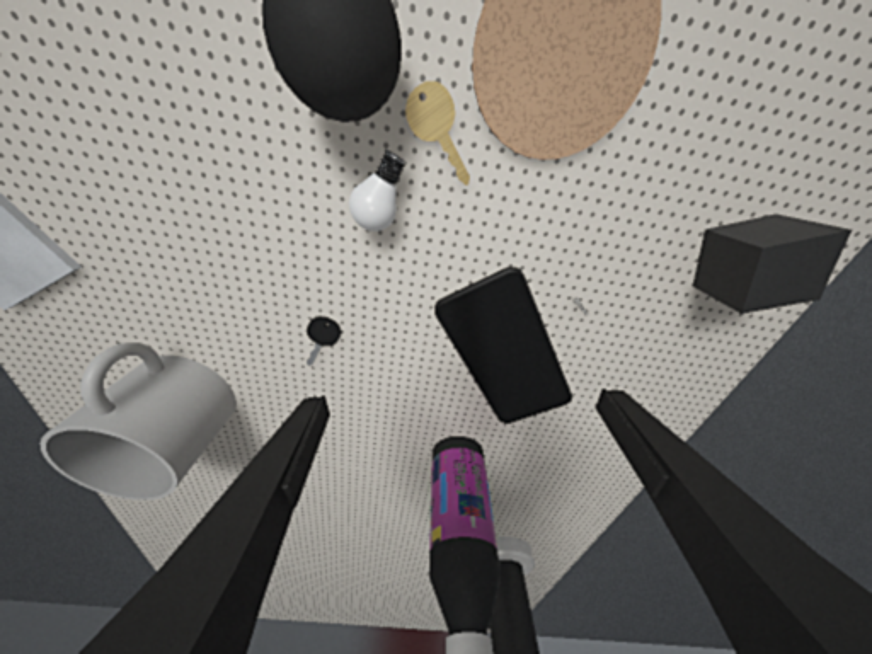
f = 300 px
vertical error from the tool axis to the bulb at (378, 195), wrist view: 5.8 cm up
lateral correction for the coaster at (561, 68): right
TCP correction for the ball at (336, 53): 4.6 cm to the left / 11.1 cm up
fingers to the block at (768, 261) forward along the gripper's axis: 7.7 cm
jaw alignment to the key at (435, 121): 0.9 cm to the left / 9.2 cm up
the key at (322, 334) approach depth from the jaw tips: 12.2 cm
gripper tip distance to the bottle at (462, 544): 17.5 cm
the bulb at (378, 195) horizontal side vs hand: left
